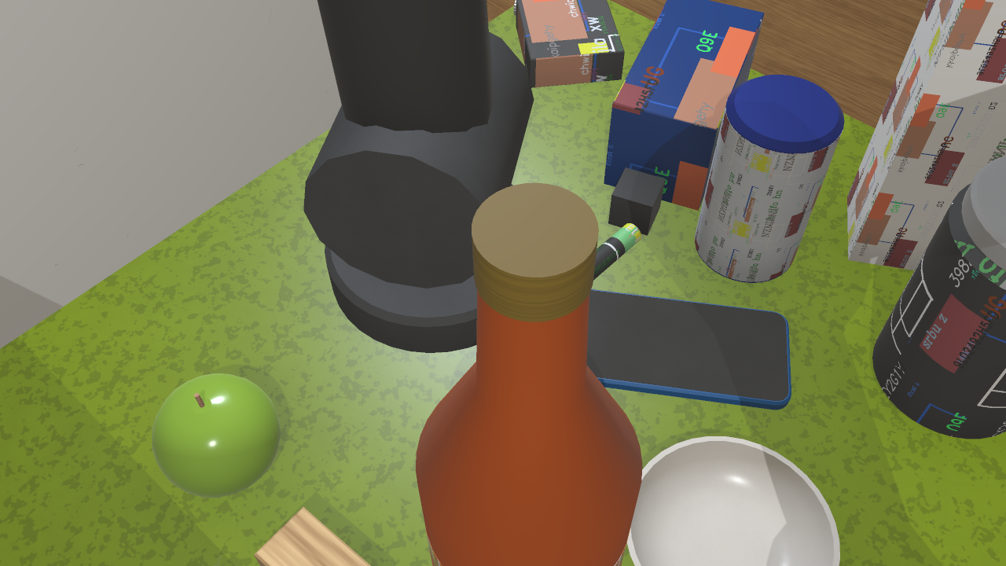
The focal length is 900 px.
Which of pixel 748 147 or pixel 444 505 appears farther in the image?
pixel 748 147

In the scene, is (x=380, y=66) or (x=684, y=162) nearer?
(x=380, y=66)

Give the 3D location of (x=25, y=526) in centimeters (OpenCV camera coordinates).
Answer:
(-25.8, 13.1, 48.5)

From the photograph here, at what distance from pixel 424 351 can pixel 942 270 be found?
0.29m

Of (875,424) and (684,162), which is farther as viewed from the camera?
(684,162)

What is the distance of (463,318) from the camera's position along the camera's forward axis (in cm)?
52.8

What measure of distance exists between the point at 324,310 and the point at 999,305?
380mm

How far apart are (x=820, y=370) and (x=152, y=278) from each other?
429mm

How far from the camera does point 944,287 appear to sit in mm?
450

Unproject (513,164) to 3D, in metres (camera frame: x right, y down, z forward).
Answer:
(0.006, -0.066, 0.500)

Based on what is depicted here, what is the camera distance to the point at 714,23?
635 millimetres

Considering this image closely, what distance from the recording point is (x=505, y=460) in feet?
0.85

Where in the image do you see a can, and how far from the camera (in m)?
(766, 175), 0.507 m

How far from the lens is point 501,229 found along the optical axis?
0.693 feet

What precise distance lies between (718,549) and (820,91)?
26.3 cm

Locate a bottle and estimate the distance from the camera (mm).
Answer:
(530,404), 244 mm

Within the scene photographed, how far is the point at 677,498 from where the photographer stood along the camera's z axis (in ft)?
1.59

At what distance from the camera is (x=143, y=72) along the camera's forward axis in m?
0.68

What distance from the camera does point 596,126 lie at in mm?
680
